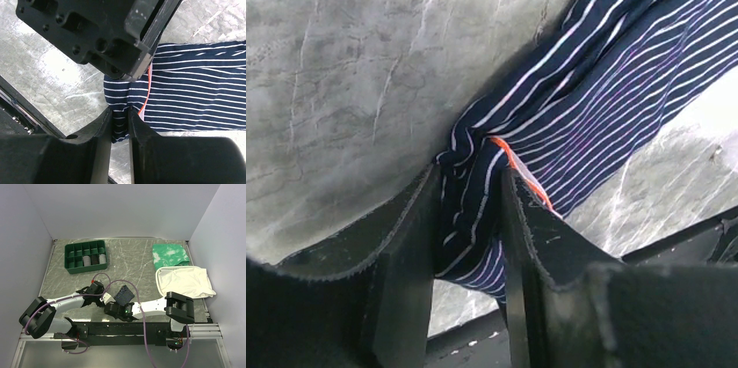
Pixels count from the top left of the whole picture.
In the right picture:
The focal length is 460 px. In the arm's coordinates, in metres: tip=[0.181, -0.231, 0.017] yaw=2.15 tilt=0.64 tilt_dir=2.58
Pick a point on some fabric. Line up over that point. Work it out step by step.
Fabric: pixel (665, 38)
Going straight down, the gripper lands at: (471, 176)
Gap right in the image ~ 0.081 m
Gap up in the image ~ 0.029 m
Image right, in the arm's axes = (cos(yaw), sin(yaw)) = (cos(2.15), sin(2.15)) = (-0.547, 0.837)
Image up, in the arm's axes = (-sin(yaw), cos(yaw)) = (-0.837, -0.547)
Move = gap right * image right + gap up * image up = 0.081 * (-0.547, 0.837) + 0.029 * (-0.837, -0.547) = (-0.069, 0.052) m
New position = tip + move = (0.181, -0.231) + (-0.069, 0.052) = (0.112, -0.179) m
Length of the move = sqrt((-0.069)**2 + 0.052**2) = 0.086 m
Lined up before the move (within 0.02 m)? 0.086 >= 0.02, so no
